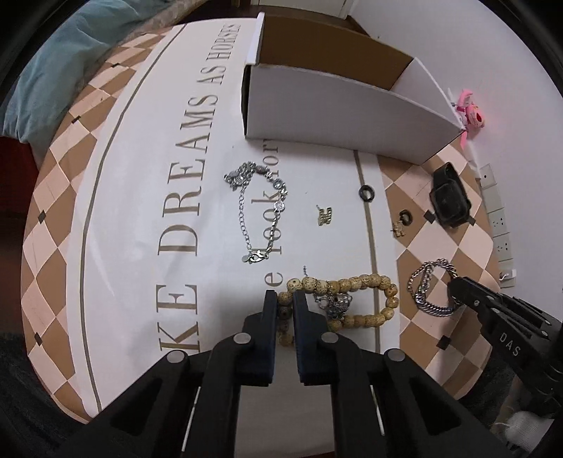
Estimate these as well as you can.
Operator: Are the camera and pixel (x=237, y=370) separated by more than 40mm? Return a boolean.
Robot: true
Operator: Given the open white cardboard box at pixel (x=334, y=106) and pixel (x=466, y=278), return the one closer to the camera.
Robot: open white cardboard box at pixel (x=334, y=106)
Operator: Check whether the distance from the camera to the gold charm at pixel (x=324, y=216) is below 110mm. Return a boolean.
Robot: false
Operator: From the viewpoint of this shot, is pixel (x=373, y=198) under 300mm away? Return a boolean.
Robot: true
Operator: What distance is pixel (x=113, y=308) from the camera at, in mm? Roughly is fine. Just the number.
Robot: 108
Operator: What distance separates pixel (x=137, y=122) from the camera, in mm? Roughly is fine. Just the number.
Robot: 142
Operator: camera to pixel (x=424, y=239) distance pls
In mm, please. Roughly is fine. Just the number.
Robot: 165
Operator: camera to pixel (x=313, y=168) distance pls
In mm, please. Roughly is fine. Just the number.
Robot: 159
